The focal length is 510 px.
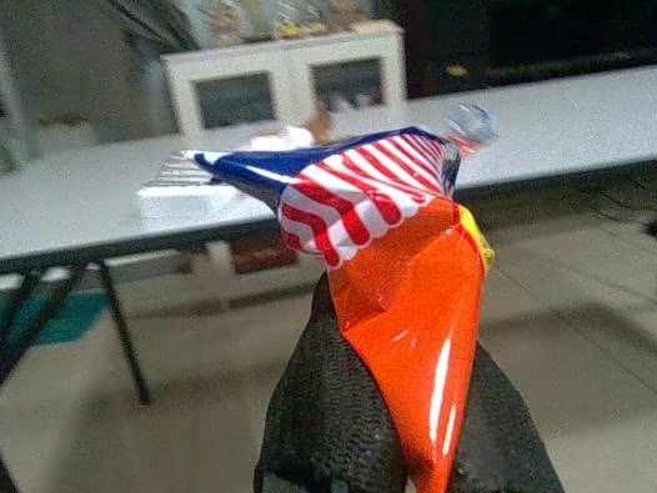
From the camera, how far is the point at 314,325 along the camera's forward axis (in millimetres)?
77

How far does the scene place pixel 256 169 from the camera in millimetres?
78

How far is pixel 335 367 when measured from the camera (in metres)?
0.07

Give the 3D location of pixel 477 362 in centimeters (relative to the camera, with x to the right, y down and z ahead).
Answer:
(2.0, 1.6, 7.0)

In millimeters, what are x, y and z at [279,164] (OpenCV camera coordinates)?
(-8, -13, 78)

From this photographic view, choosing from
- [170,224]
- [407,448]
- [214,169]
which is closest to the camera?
[407,448]

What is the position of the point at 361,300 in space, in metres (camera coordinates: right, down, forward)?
(0.005, 0.008, 0.074)

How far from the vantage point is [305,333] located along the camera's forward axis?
78 millimetres

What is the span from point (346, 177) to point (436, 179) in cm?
2.0

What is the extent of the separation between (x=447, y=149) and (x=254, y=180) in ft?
0.17

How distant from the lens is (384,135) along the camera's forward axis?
0.303 ft

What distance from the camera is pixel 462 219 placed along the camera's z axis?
0.246 feet

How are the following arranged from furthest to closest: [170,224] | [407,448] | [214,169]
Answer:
[170,224]
[214,169]
[407,448]

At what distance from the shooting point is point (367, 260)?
0.07 meters

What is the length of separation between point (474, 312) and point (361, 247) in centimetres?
1.8

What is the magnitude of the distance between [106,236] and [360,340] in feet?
1.95

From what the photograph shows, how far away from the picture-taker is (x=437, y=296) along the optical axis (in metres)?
0.07

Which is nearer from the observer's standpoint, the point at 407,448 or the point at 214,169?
the point at 407,448

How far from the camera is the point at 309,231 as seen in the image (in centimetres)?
7.7

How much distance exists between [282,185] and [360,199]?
0.01m

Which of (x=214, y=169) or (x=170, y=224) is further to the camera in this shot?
(x=170, y=224)

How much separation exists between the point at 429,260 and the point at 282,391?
2.7 centimetres
